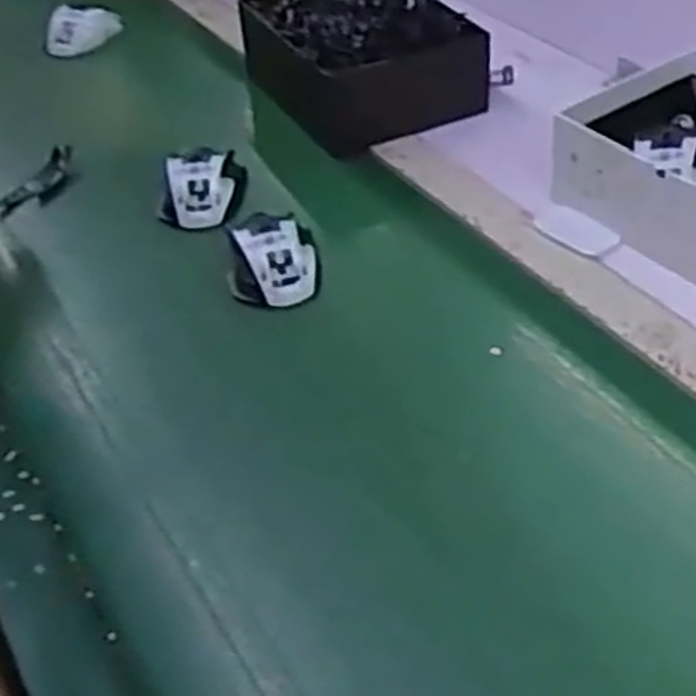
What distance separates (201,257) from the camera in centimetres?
83.4

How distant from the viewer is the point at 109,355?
74.7cm

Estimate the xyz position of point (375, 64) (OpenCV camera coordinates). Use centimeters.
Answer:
(2.7, -27.3, 93.9)

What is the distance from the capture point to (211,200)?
877mm

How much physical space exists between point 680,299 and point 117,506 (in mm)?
436

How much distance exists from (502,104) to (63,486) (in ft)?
1.970

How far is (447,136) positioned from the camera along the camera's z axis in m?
0.970

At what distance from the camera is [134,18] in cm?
127.2

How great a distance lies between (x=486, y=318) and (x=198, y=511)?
25.4 cm

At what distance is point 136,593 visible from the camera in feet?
1.970

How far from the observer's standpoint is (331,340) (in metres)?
0.752

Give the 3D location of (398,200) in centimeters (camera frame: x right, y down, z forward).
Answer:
(4.7, -13.9, 92.6)

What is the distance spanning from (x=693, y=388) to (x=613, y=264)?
5.88 inches

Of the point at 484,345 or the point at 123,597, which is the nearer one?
the point at 123,597

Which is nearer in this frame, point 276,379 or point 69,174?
point 276,379

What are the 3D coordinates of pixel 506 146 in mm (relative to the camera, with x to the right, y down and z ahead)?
(161, -205, 989)

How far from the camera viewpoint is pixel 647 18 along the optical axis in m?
1.781

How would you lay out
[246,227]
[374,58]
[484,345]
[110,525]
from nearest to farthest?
[110,525] → [484,345] → [246,227] → [374,58]

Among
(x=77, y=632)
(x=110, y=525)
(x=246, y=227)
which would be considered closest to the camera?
(x=77, y=632)

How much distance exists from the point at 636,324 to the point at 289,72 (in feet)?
1.436

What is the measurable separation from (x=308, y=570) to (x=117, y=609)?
12.4cm

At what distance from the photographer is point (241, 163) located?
0.920 meters
